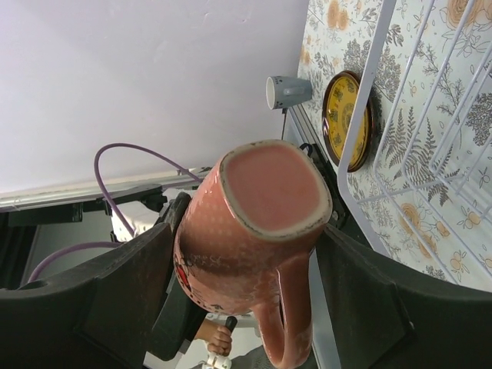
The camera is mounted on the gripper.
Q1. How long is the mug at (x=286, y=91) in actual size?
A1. I'd put the mug at (x=286, y=91) at 9.9 cm.

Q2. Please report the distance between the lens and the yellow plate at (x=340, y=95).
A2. It's about 49.7 cm away.

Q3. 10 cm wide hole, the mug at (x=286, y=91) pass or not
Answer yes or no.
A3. Yes.

